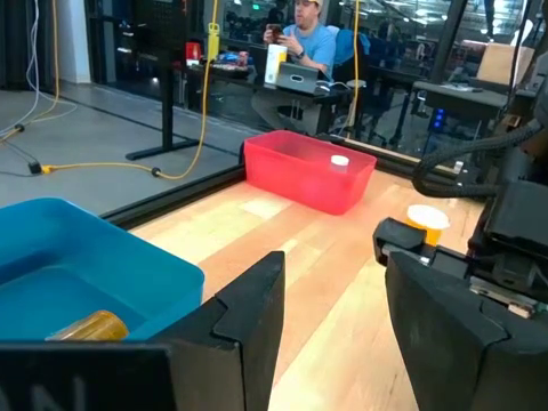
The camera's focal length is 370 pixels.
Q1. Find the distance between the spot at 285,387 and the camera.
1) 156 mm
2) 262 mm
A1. 2

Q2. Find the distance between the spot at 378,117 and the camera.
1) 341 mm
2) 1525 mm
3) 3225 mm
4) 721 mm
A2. 3

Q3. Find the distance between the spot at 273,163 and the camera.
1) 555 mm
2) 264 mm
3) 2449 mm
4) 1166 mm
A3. 1

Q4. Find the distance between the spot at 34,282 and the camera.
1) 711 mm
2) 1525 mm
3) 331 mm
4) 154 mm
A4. 3

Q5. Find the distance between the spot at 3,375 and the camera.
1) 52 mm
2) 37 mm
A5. 2

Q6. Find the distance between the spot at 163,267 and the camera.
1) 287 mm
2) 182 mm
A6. 1

